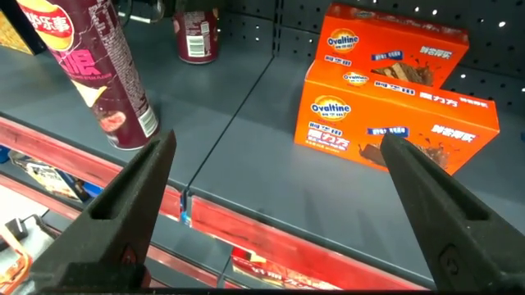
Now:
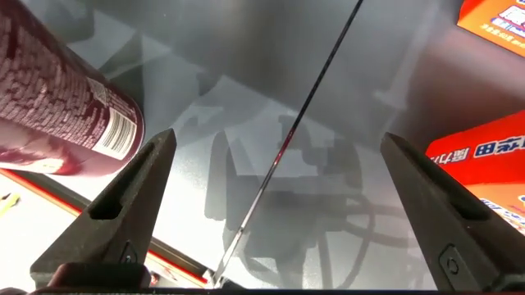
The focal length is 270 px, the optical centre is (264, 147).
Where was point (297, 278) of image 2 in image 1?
[233, 183]
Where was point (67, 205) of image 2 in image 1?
[104, 160]
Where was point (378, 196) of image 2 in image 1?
[280, 144]
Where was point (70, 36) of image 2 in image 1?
hidden
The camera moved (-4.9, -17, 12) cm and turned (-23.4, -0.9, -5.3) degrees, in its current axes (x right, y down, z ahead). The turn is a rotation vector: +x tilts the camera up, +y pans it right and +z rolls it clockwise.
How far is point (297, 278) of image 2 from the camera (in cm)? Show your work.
In image 1: (233, 183)
Lens distortion: small
With the camera's turn undone = (233, 183) rotated by (23.4, 0.9, 5.3) degrees = (238, 68)
Disparity in y = 68 - 278 = -210 px
Pixels from centre = 68 - 147 = -79 px
Depth = (focal length × move down - pixels from centre × move ahead) / disparity = (270 × (-17) - (-79) × 12) / (-210) = (-4590 - (-948)) / (-210) = -3642 / (-210) = 17.3 cm
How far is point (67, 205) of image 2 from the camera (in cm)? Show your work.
In image 1: (104, 160)
Lens distortion: small
With the camera's turn undone = (104, 160) rotated by (23.4, 0.9, 5.3) degrees = (102, 29)
Disparity in y = 29 - 205 = -176 px
Pixels from centre = 29 - 147 = -118 px
Depth = (focal length × move down - pixels from centre × move ahead) / disparity = (270 × (-17) - (-118) × 12) / (-176) = (-4590 - (-1416)) / (-176) = -3174 / (-176) = 18.0 cm
